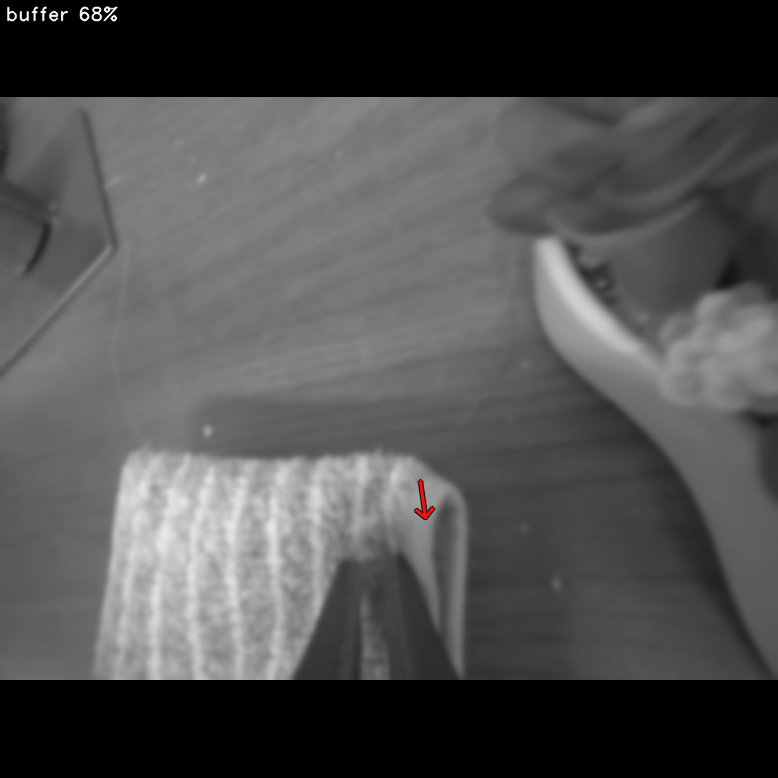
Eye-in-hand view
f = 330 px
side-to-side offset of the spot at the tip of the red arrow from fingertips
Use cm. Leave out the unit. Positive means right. 1.7
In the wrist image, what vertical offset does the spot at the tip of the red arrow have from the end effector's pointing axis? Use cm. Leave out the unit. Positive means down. -2.0
